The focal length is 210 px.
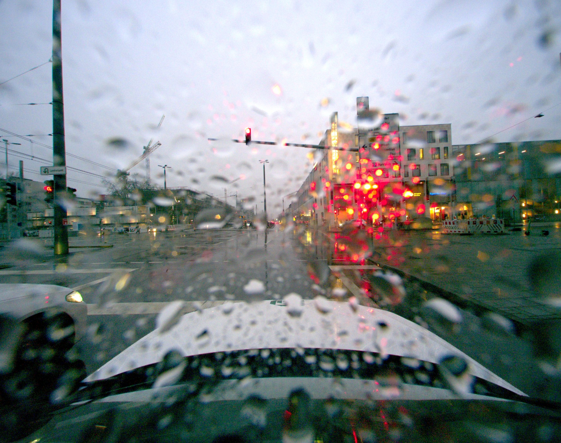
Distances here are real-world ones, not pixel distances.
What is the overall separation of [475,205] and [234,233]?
33338 millimetres

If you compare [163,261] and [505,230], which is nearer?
[163,261]

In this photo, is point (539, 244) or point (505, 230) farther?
point (505, 230)

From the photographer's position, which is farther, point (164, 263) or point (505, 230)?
point (505, 230)

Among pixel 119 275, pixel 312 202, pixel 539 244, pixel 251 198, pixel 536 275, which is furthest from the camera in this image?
pixel 312 202

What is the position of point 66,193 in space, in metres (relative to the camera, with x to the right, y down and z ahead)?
(-10.64, -1.30, 10.24)

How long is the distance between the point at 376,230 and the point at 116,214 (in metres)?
76.9

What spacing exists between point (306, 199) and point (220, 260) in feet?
163

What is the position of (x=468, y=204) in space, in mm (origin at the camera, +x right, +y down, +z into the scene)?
(14884, -1246, 16987)

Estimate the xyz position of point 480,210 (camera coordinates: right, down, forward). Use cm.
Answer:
(1528, -76, 1635)

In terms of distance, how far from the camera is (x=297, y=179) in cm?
5619

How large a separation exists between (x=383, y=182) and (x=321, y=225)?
628 inches

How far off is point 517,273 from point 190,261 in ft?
31.7

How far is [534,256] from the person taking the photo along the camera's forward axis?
664 centimetres

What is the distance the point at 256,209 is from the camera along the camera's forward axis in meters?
39.9

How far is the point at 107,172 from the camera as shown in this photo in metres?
11.2

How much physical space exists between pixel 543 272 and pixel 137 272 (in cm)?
1073

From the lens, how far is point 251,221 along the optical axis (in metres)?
39.8

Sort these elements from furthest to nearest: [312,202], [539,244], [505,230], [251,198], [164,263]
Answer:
1. [312,202]
2. [251,198]
3. [505,230]
4. [539,244]
5. [164,263]

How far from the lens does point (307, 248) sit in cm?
5649

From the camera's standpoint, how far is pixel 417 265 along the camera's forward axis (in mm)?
6427

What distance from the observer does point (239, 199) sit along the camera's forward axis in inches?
1542

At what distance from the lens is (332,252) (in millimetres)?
45007
